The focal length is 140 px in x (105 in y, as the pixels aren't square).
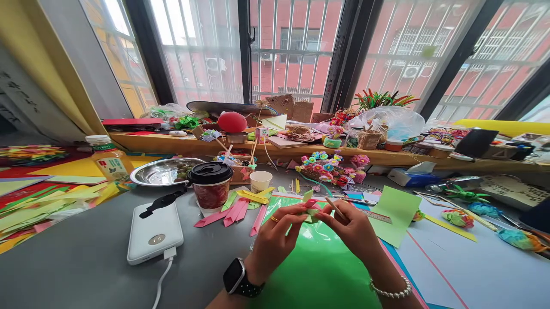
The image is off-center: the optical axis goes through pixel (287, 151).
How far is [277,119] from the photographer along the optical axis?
3.097 feet

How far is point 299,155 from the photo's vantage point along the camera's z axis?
60.5 cm

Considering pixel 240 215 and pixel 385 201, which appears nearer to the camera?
pixel 240 215

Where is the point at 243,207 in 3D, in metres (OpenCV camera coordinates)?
(-0.112, 0.190, 0.350)

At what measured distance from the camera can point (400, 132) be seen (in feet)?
1.894

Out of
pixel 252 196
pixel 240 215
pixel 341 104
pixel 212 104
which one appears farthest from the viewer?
pixel 341 104

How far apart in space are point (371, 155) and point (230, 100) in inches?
46.87

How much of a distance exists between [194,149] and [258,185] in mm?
440

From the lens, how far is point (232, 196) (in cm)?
38.2

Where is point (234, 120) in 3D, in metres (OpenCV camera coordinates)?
(-0.214, -0.175, 0.552)

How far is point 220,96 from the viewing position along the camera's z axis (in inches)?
45.92

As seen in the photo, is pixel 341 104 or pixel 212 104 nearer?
pixel 212 104

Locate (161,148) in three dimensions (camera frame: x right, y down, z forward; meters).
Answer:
(-0.613, -0.025, 0.667)

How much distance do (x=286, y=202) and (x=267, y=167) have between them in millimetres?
268

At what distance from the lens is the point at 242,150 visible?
0.608m

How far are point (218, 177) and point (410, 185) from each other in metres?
0.700

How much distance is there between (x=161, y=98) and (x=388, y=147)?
1636mm

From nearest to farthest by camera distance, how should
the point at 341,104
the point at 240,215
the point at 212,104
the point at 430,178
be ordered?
the point at 240,215
the point at 430,178
the point at 212,104
the point at 341,104

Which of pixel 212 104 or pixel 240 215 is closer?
pixel 240 215

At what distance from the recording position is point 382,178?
0.618m

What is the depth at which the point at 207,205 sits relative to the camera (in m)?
0.313

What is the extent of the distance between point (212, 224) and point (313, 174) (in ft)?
1.214

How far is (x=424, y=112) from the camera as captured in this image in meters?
1.041
